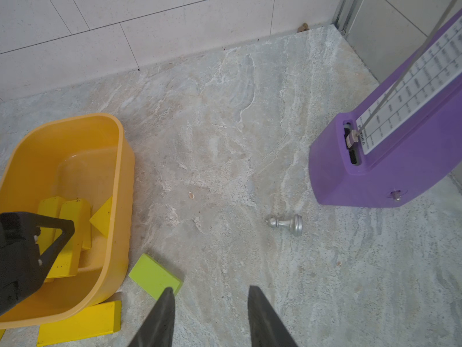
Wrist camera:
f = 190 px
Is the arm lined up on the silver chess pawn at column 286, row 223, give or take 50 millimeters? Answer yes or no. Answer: No.
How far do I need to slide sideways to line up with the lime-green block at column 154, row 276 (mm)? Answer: left by 69
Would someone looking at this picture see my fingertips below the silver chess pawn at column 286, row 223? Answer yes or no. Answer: Yes.
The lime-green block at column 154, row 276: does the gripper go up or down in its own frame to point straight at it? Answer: down
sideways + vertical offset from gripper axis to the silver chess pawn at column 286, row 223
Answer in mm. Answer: right by 92, down by 62
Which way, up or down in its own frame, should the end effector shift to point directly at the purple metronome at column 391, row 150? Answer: up
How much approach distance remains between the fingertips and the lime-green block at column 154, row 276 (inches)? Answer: 3.9
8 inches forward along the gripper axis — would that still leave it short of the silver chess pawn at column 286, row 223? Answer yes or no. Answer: No.
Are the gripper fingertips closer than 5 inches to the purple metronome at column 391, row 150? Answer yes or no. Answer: No.
